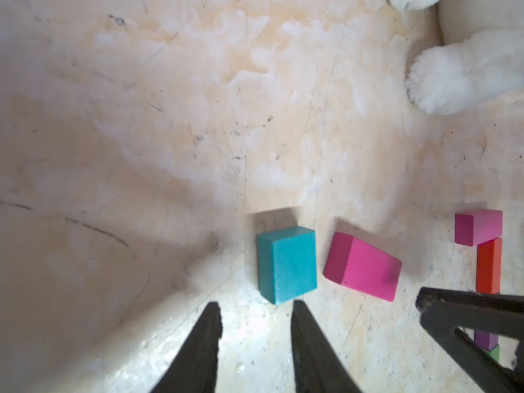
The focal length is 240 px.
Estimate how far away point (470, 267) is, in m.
0.27
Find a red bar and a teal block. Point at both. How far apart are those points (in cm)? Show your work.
Red bar: pixel (489, 266), depth ~ 27.0 cm
Teal block: pixel (287, 262), depth ~ 11.8 cm
Offset in the image plane ~ 25.9 cm
Depth offset = 27.0 - 11.8 = 15.2 cm
Straight-line distance = sqrt(offset in the image plane**2 + depth offset**2) = sqrt(25.9**2 + 15.2**2) = 30.0 cm
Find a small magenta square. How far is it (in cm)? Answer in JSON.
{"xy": [479, 232], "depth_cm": 24.4}
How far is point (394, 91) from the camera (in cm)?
18.7
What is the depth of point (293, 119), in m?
0.14
